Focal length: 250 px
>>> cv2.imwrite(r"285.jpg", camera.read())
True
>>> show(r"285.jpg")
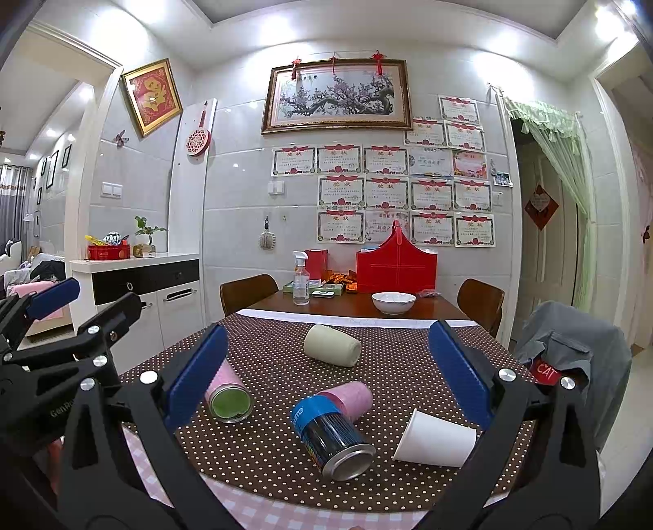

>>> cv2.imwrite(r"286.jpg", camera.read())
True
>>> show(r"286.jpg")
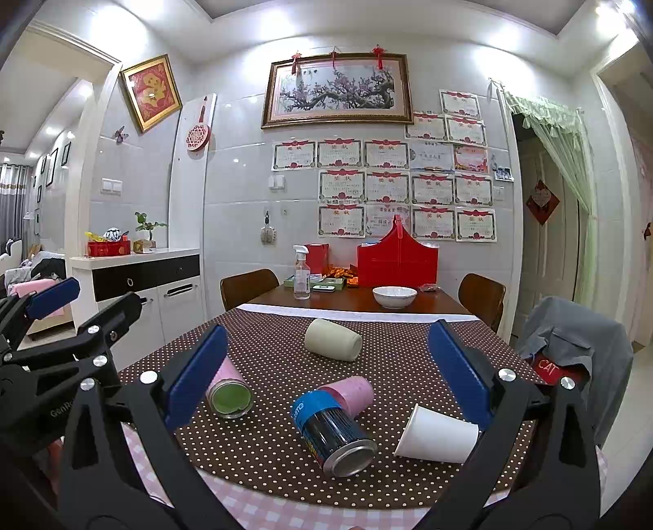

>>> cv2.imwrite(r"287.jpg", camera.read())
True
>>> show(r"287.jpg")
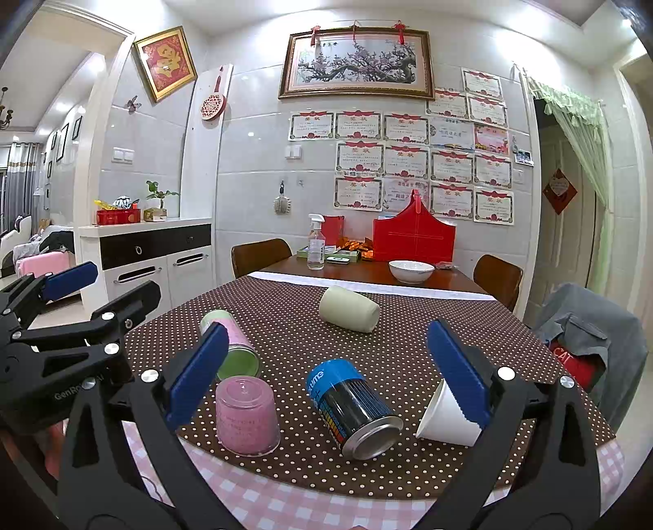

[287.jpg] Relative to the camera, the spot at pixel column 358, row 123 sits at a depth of 1344 mm.
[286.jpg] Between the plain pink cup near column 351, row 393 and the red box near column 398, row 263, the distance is 982 mm.
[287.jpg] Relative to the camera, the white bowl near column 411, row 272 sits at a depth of 821 mm.
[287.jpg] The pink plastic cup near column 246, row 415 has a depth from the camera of 179 mm.
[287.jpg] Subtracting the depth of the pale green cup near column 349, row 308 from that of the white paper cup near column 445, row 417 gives -286 mm.
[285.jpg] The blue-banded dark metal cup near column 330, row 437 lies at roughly 220 mm from the camera.
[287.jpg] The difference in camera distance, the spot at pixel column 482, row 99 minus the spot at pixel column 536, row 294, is -602 mm.
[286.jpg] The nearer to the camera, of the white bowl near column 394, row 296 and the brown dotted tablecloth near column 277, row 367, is the brown dotted tablecloth.
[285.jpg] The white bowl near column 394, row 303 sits 857 mm from the camera.
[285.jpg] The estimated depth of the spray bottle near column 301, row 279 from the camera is 1029 mm.
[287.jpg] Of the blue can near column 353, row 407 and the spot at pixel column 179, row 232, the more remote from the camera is the spot at pixel column 179, row 232.
